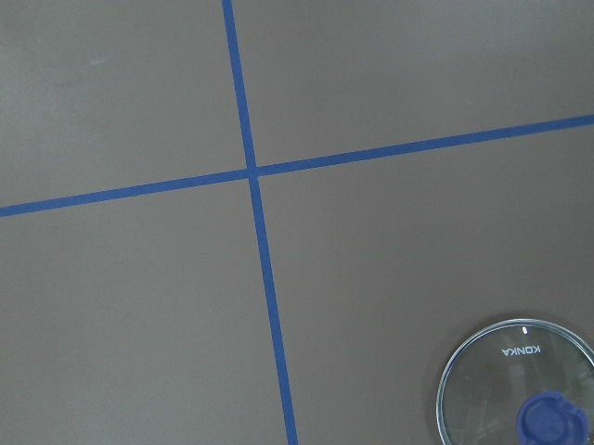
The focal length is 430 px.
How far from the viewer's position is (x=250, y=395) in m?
0.43

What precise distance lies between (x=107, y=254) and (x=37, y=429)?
19.0 cm

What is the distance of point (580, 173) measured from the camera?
0.43 metres

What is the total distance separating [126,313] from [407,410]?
0.30 meters

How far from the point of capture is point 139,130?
446mm

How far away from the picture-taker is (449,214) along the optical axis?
17.14 inches

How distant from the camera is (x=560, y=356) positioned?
41.4 centimetres

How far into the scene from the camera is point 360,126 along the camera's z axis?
0.44 metres

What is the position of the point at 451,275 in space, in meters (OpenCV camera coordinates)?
(0.155, 0.052, 0.432)

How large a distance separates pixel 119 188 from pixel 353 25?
0.29 m

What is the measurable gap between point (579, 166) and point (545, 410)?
24.0cm

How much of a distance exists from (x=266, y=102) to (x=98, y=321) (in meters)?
0.28

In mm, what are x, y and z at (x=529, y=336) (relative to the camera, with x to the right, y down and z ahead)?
(225, 109, 416)

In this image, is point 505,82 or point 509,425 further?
point 505,82

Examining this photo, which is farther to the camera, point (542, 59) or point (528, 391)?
point (542, 59)

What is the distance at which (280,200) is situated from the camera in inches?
17.30

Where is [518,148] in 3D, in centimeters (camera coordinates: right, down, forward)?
(22.5, -7.7, 43.7)

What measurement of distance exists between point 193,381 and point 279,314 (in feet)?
0.36

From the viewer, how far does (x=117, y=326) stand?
17.14 inches

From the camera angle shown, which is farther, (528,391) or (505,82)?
(505,82)

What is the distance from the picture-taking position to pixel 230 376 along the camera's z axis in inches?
16.96
